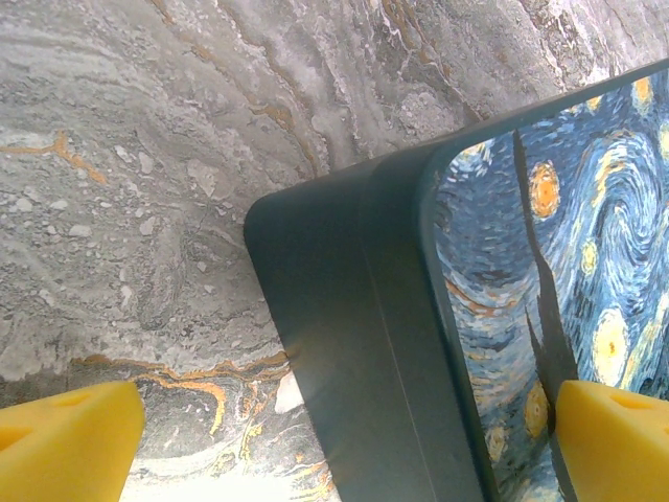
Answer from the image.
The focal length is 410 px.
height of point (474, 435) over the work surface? 7.5 centimeters
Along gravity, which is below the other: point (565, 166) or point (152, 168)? point (152, 168)
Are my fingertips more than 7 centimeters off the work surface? no
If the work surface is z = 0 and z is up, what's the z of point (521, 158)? 7.5 centimeters
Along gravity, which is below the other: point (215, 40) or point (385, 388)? point (215, 40)
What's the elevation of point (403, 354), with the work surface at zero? 6.3 centimeters
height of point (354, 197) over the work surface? 5.8 centimeters
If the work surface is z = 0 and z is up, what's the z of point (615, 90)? 7.6 centimeters
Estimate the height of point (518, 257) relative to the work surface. 7.5 centimeters
